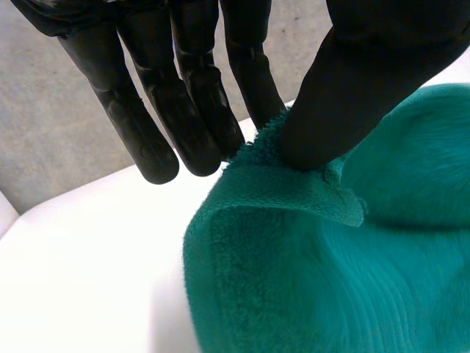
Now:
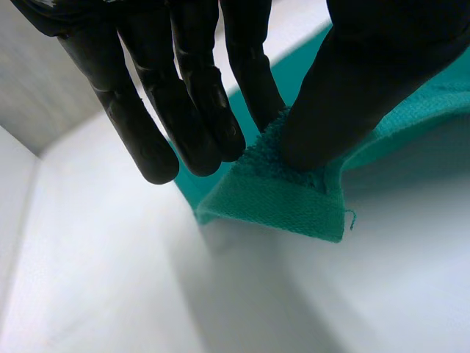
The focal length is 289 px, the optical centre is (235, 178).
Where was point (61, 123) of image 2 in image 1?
[57, 182]
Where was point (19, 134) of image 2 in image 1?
[7, 188]
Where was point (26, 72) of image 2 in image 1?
[34, 126]
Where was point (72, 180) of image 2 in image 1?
[28, 260]
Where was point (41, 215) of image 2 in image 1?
out of view
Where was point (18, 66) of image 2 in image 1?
[28, 119]
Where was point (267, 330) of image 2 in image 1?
out of view
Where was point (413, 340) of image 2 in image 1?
out of view
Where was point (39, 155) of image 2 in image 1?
[21, 214]
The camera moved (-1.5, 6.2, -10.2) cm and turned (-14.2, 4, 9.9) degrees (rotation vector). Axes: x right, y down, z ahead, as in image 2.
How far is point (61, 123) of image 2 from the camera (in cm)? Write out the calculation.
Match in image 1: (57, 182)
Lens distortion: small
With the camera's turn undone = (57, 182) rotated by (14.2, -4, -9.9) degrees = (22, 143)
Disparity in x = 22 − 61 = -39 px
Pixels from centre = 22 − 235 = -213 px
Depth = (focal length × move right − pixels from centre × move ahead) ÷ disparity = (289 × (-1.5) − (-213) × (-10.2)) ÷ (-39) = (-433.5 − 2172.6) ÷ (-39) = -2606.1 ÷ (-39) = 66.8 cm
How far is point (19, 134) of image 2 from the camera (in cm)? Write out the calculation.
Match in image 1: (7, 188)
Lens distortion: small
With the camera's turn undone = (7, 188) rotated by (14.2, -4, -9.9) degrees = (-30, 158)
Disparity in x = -30 − 19 = -49 px
Pixels from centre = -30 − 235 = -265 px
Depth = (focal length × move right − pixels from centre × move ahead) ÷ disparity = (289 × (-1.5) − (-265) × (-10.2)) ÷ (-49) = (-433.5 − 2703) ÷ (-49) = -3136.5 ÷ (-49) = 64.0 cm
